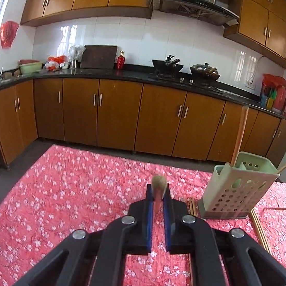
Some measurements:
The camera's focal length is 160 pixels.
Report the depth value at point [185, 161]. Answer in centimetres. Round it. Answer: 164 cm.
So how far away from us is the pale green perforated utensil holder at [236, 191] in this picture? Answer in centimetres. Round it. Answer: 25 cm.
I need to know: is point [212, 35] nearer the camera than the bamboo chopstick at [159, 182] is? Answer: No.
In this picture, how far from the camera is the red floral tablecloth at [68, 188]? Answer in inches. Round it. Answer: 13 in.
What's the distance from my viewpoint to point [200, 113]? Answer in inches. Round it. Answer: 54 in.
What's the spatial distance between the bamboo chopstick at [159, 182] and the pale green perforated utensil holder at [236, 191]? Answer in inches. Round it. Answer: 9 in.
